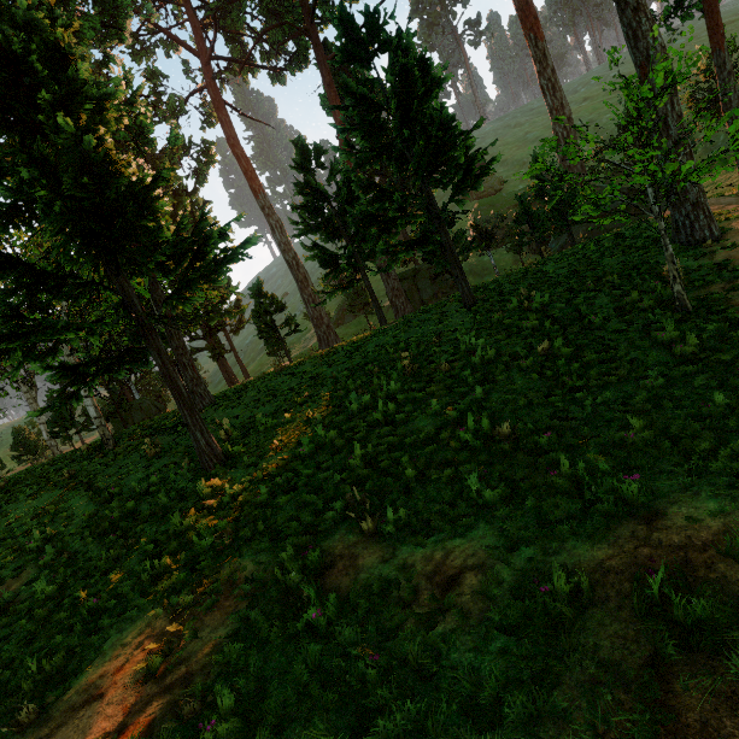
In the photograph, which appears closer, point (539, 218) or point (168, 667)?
point (168, 667)

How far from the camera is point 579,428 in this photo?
6.55 meters

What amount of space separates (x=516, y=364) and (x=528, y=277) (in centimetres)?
794

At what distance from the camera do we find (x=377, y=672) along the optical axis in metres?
3.66

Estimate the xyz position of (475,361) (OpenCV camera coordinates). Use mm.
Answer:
(2768, -227, 10014)

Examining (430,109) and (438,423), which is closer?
(438,423)

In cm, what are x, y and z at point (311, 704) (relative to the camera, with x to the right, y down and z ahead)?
(-54, 313, 364)

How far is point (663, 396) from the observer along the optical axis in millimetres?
6556

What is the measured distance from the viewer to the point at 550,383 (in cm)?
829

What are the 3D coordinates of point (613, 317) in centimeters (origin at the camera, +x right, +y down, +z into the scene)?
(652, -139, 1023)

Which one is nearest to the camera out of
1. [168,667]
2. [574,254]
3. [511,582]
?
[511,582]

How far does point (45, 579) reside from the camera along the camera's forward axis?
9.11m

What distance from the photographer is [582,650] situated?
3.05 metres

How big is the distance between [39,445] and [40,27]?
54.2m

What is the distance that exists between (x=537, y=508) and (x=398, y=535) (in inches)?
81.4

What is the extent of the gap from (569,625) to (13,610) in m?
10.9

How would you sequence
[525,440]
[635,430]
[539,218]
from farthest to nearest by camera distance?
1. [539,218]
2. [525,440]
3. [635,430]

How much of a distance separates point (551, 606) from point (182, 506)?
8736 mm

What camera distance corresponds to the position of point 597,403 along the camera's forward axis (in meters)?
7.05

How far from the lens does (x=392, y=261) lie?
16.3m

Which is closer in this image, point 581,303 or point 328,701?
point 328,701

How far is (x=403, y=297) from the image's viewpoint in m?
30.2

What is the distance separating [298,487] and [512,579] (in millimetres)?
5029
